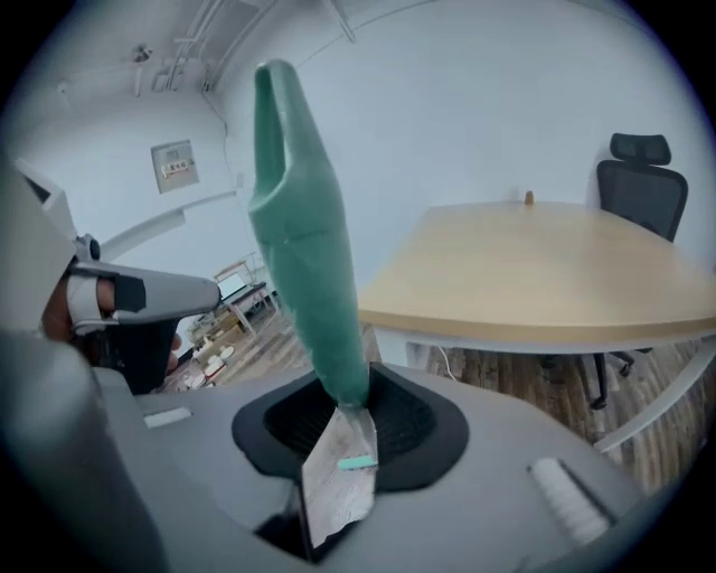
Compute the depth of the spot at (x=255, y=292) in camera coordinates. Measure in m.
1.51
What's the depth to the spot at (x=250, y=155)? Measure in m.
1.39
Estimate the camera's range to the spot at (x=232, y=358). Measure in m.
1.26
Not the pixel distance, the real one: how far is the spot at (x=369, y=236) from the spot at (x=341, y=176)? Measure in m.
0.50
What is the true 3D distance from the spot at (x=232, y=358) to the spot at (x=255, y=292)? Measure in m.
0.66
Which is farther from the spot the photo was taken from, the spot at (x=369, y=236) or the spot at (x=267, y=332)?
spot at (x=267, y=332)
